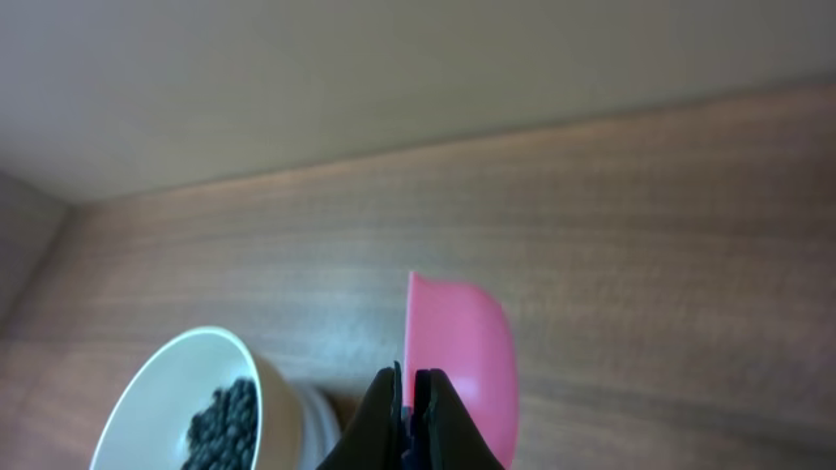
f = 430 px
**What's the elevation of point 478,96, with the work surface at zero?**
around 4.6 centimeters

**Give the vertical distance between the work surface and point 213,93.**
around 12.9 centimeters

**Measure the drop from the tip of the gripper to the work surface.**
around 21.7 centimeters

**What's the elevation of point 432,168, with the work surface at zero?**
around 0.0 centimeters

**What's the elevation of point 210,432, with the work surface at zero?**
around 5.2 centimeters

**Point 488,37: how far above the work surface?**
around 10.0 centimeters

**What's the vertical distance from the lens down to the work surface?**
around 30.5 centimeters

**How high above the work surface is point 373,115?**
around 5.0 centimeters

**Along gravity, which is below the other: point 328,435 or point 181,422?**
point 328,435

